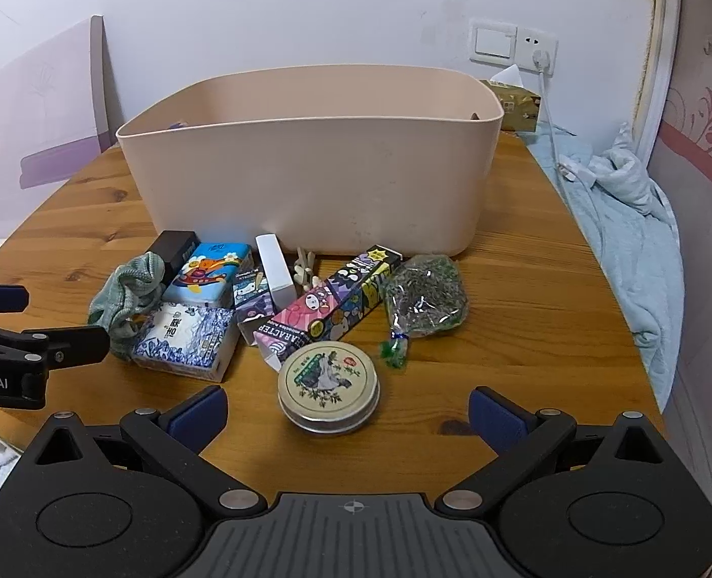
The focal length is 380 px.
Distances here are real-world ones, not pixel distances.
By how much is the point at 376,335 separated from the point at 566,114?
0.705 metres

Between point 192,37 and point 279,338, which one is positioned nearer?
point 279,338

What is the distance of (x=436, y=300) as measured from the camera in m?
0.232

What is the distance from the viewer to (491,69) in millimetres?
611

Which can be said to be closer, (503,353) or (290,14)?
(503,353)

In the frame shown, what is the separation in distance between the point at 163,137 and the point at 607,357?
34.2 cm

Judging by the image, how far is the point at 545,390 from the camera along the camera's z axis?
0.205 m

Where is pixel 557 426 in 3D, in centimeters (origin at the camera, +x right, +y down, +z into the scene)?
(5.0, 3.3, 7.9)

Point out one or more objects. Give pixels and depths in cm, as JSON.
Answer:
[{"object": "wall switch", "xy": [494, 42], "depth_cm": 56.9}, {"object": "long pink-and-black carton", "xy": [329, 308], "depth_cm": 22.7}, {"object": "round tin", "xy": [329, 384], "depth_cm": 19.1}]

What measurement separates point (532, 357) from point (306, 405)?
146mm

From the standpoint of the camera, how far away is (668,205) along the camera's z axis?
48.8 centimetres

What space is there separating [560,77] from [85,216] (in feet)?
2.777

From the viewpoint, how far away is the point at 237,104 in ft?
1.275

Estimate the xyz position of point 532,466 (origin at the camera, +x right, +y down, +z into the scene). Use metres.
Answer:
(0.036, 0.036, 0.065)

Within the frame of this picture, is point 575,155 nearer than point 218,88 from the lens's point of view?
No

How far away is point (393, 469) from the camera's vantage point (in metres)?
0.176

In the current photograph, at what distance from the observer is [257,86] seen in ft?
1.235

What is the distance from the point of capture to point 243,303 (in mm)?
233
